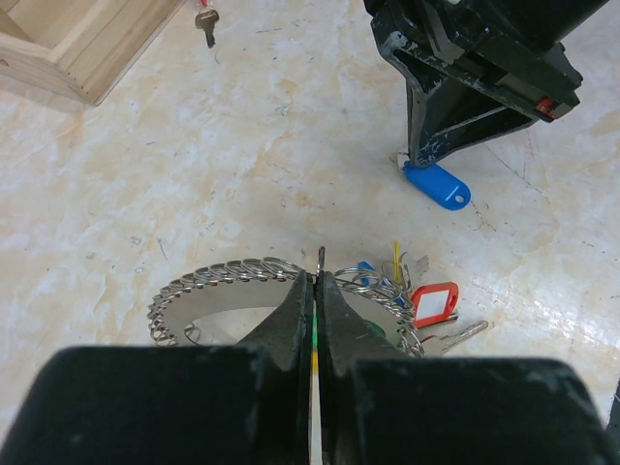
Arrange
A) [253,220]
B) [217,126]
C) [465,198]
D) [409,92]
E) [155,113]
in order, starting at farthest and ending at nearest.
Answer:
[155,113]
[217,126]
[253,220]
[465,198]
[409,92]

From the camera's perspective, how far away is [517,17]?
140mm

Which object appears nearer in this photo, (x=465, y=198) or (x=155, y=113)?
(x=465, y=198)

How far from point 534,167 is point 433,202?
0.232 feet

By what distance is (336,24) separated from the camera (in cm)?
34.0

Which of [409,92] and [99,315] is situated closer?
[409,92]

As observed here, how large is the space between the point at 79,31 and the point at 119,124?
80mm

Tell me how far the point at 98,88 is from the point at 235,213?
0.201 m

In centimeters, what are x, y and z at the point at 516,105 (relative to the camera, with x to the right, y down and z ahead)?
(9.1, -5.8, 16.9)

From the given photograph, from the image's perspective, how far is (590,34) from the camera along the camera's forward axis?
283mm

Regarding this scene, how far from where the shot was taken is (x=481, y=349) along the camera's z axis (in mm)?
211

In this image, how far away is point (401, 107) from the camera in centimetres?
28.9

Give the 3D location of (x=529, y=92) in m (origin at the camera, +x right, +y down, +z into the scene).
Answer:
(0.093, -0.061, 0.163)

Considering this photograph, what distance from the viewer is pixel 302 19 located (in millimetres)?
351

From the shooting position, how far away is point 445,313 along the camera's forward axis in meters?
0.212

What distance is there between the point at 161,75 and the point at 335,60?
0.168m

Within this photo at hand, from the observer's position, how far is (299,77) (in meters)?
0.321

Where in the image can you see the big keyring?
[224, 275]
